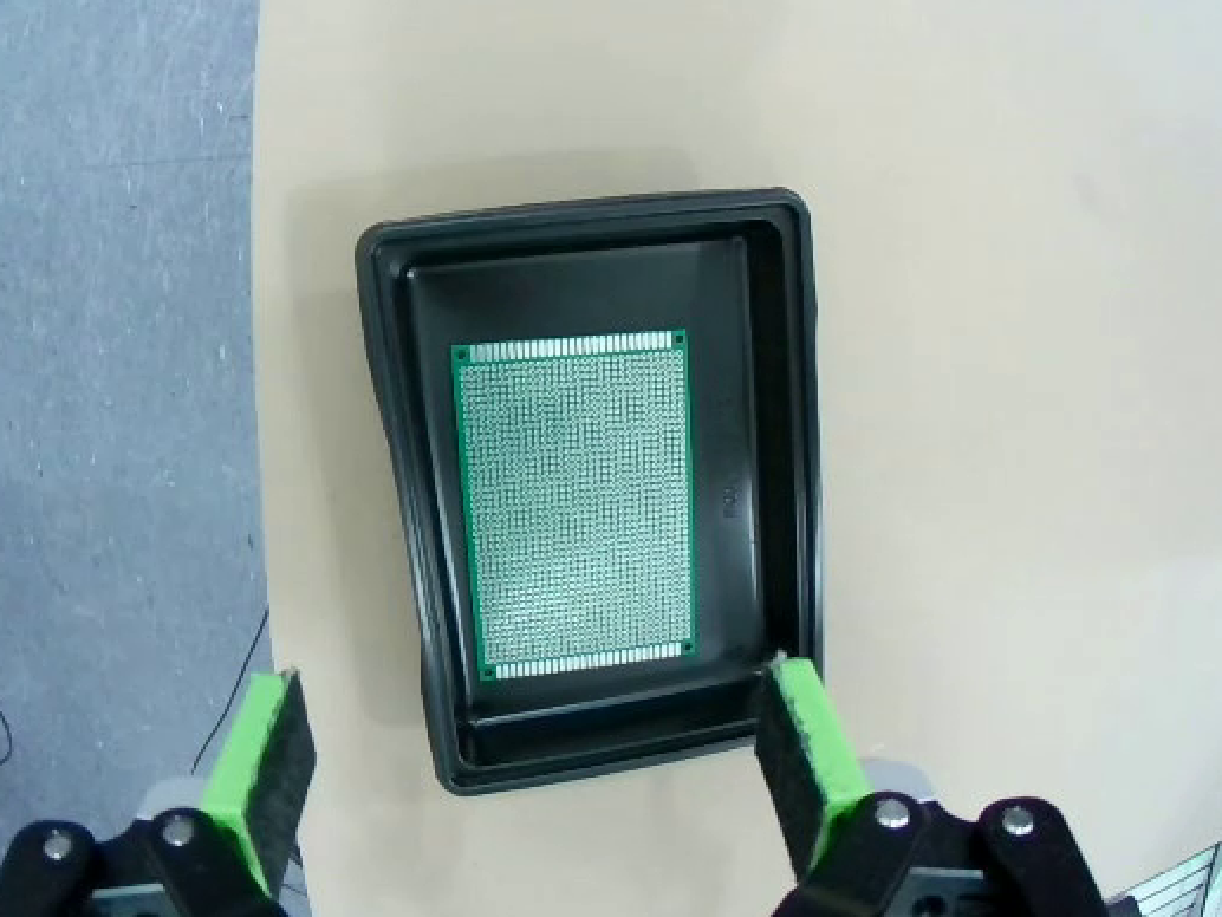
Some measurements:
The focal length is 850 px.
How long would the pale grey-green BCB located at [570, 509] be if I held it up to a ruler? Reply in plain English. At full length, the pale grey-green BCB located at [570, 509] measures close to 11.8 cm.
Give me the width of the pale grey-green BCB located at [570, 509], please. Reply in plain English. The true width of the pale grey-green BCB located at [570, 509] is 7.8 cm.
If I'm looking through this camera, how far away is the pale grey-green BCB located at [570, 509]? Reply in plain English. The pale grey-green BCB located at [570, 509] appears at a camera distance of 28.7 cm.
